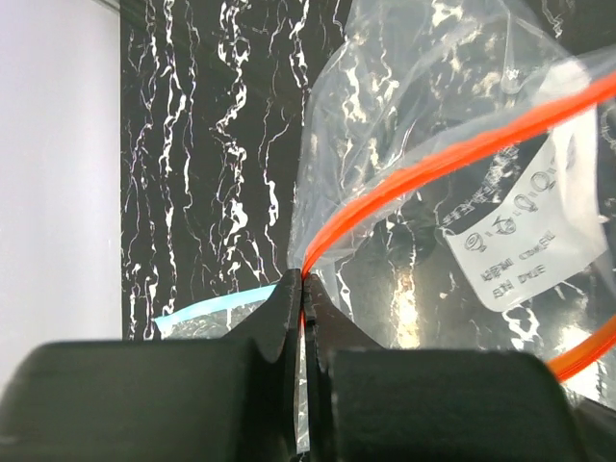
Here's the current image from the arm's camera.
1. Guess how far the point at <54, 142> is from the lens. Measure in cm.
54.6 cm.
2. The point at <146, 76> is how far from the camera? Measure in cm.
56.2 cm.
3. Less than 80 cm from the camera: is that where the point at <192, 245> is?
Yes.
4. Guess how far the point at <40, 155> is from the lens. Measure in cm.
52.9 cm.
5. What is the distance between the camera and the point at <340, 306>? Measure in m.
0.106 m.
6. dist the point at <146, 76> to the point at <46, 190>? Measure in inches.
8.7 in.
